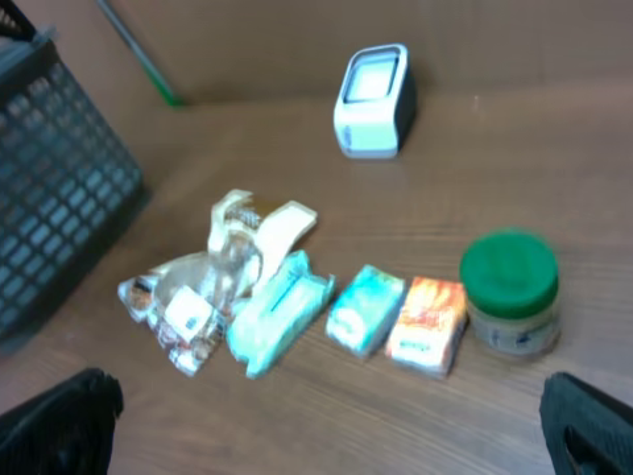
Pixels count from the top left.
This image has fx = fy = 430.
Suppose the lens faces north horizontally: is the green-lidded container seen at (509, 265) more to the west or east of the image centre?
East.

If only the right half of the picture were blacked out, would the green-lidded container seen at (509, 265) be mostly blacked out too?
Yes.

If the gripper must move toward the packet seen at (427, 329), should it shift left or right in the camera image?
Right.

